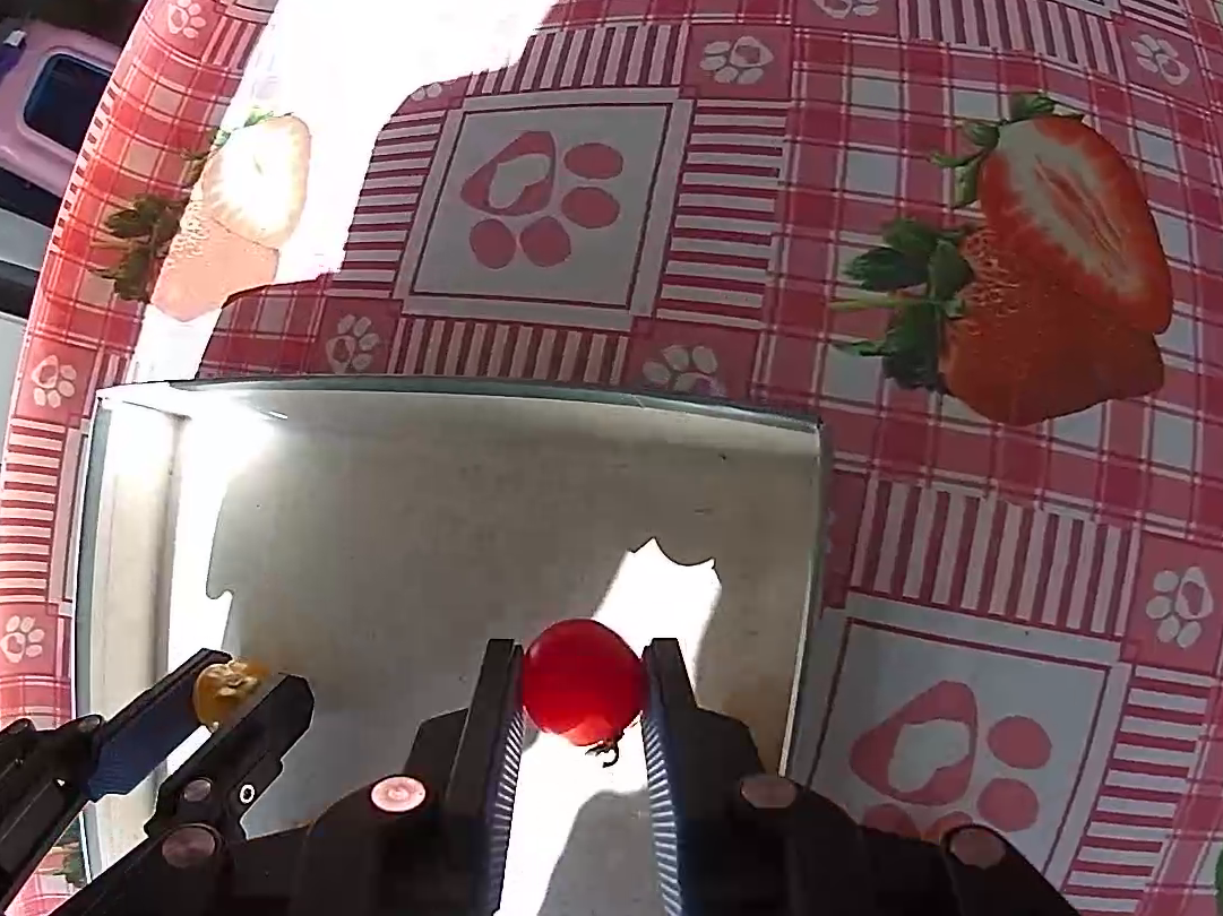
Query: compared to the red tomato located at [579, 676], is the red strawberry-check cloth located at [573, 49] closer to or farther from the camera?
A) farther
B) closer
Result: A)
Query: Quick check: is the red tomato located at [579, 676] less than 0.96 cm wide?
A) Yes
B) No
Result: B)
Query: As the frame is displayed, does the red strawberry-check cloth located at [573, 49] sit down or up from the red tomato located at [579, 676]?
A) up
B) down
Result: A)
